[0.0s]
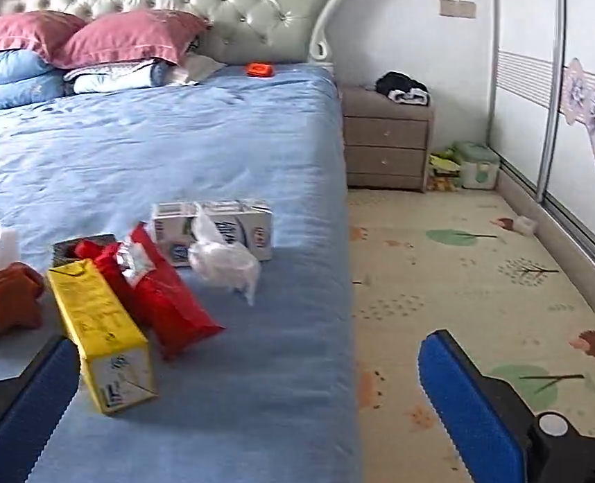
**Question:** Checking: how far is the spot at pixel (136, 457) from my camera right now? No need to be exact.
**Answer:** About 20 cm.

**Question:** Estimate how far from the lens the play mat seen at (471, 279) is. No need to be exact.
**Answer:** It's about 130 cm away.

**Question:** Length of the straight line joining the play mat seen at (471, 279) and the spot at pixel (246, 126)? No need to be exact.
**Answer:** It comes to 87 cm.

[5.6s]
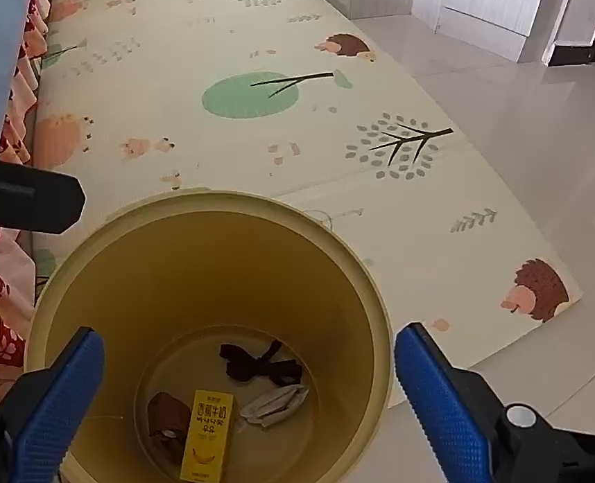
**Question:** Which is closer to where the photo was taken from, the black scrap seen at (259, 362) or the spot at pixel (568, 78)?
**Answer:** I'd say the black scrap seen at (259, 362).

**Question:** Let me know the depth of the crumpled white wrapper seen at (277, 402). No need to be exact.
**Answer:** I'd say 50 cm.

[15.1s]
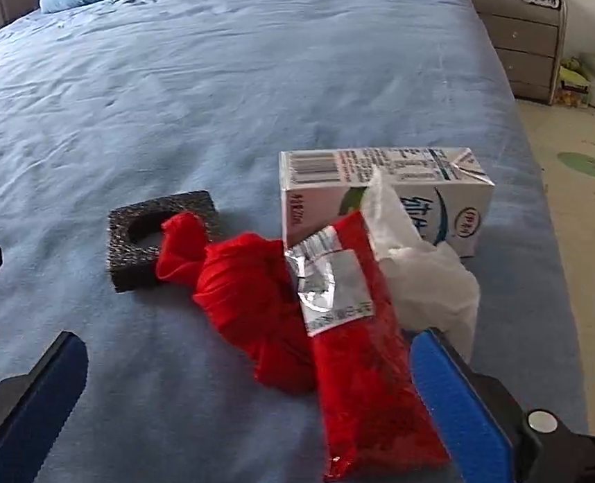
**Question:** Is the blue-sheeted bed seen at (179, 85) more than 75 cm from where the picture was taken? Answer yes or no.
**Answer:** No.

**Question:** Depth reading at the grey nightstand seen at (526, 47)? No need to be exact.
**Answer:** I'd estimate 135 cm.

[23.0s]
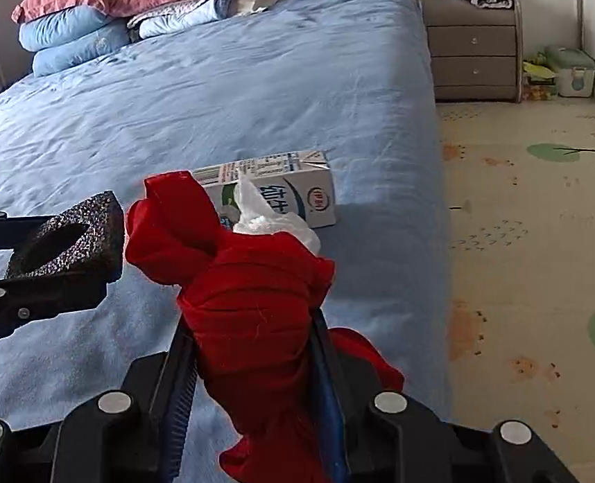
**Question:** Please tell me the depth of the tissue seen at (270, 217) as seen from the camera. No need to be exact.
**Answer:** I'd say 29 cm.

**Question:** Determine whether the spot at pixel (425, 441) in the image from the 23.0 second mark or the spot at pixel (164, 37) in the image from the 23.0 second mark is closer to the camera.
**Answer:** Pretty sure it's the spot at pixel (425, 441) in the image from the 23.0 second mark.

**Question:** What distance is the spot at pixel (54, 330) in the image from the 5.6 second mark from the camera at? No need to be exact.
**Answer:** 30 cm, roughly.

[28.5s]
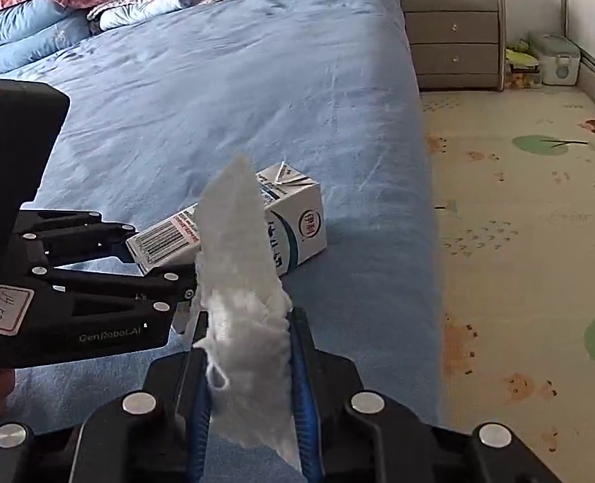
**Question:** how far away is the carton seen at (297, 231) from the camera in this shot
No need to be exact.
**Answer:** About 25 cm.

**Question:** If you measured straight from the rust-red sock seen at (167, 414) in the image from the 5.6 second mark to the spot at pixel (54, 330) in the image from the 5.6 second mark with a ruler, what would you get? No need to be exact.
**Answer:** approx 22 cm

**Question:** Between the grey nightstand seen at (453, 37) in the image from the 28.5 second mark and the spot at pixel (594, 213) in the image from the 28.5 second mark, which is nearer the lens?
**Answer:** The spot at pixel (594, 213) in the image from the 28.5 second mark is nearer.

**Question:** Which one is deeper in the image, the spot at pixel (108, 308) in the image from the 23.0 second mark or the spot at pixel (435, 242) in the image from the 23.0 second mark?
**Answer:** Probably the spot at pixel (435, 242) in the image from the 23.0 second mark.

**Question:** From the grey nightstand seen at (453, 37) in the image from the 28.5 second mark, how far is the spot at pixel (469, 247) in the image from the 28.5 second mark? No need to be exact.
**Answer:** Best guess: 94 cm.

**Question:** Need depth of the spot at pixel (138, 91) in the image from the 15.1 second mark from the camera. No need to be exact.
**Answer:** Depth: 46 cm.

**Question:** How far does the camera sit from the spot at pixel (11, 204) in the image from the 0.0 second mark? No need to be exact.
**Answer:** About 53 cm from the camera.

